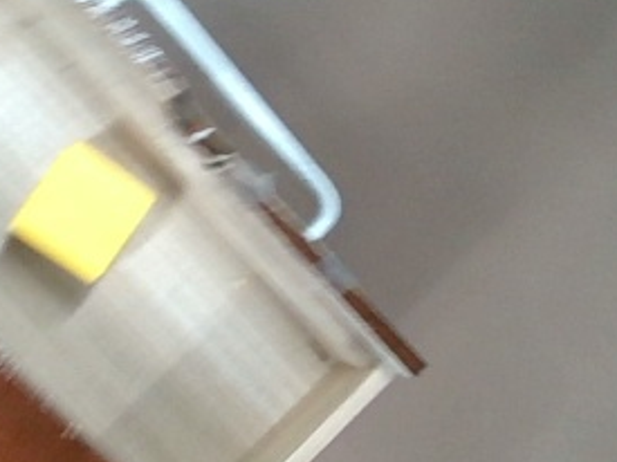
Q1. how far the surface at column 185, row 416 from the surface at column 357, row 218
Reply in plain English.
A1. It's about 21.3 cm.

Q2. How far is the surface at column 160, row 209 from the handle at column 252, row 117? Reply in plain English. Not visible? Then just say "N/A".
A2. It's about 15.5 cm.

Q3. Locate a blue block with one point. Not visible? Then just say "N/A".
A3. N/A

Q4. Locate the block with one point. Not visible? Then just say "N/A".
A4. column 86, row 211

